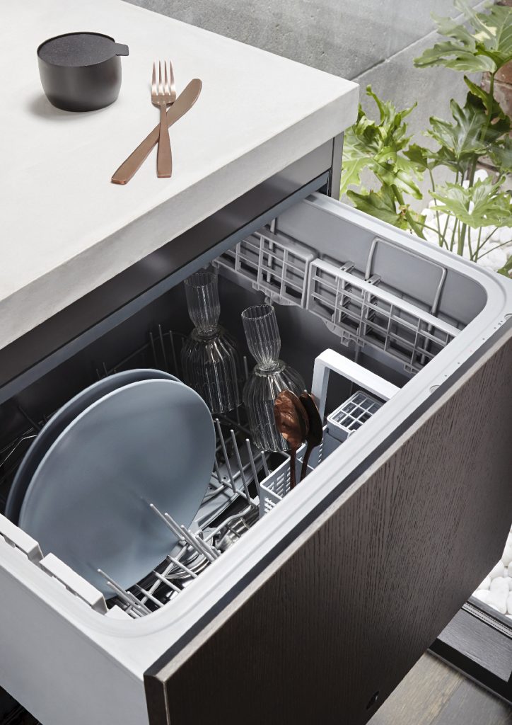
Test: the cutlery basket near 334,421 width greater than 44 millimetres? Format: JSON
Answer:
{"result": true}
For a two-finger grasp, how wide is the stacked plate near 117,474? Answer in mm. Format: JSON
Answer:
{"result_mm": 277}
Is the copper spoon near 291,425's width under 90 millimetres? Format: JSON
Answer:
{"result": true}
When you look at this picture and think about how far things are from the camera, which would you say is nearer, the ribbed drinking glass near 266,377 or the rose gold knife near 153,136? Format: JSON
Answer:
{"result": "rose gold knife"}
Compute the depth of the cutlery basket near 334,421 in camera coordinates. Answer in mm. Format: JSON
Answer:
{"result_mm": 1499}
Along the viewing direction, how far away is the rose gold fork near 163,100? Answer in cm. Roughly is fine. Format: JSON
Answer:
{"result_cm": 149}
